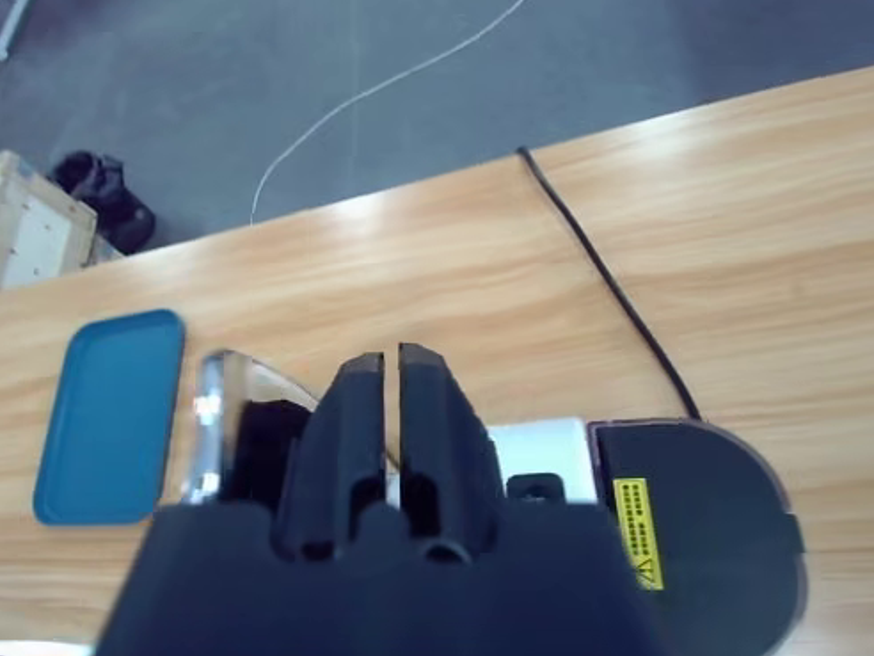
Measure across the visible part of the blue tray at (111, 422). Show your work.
Actual size: about 23.7 cm
Edges: (94, 523), (123, 317)
Size in the image = sqrt((123 - 94)^2 + (523 - 317)^2) = 208 px
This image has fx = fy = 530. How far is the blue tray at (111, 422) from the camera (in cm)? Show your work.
Depth = focal length * actual size / size in the image = 530 * 23.7 / 208 = 60.4 cm
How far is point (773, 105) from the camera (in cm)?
43.4
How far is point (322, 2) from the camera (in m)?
1.98
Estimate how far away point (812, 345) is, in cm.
36.9
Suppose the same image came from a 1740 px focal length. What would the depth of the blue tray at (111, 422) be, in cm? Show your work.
Depth = focal length * actual size / size in the image = 1740 * 23.7 / 208 = 198.3 cm
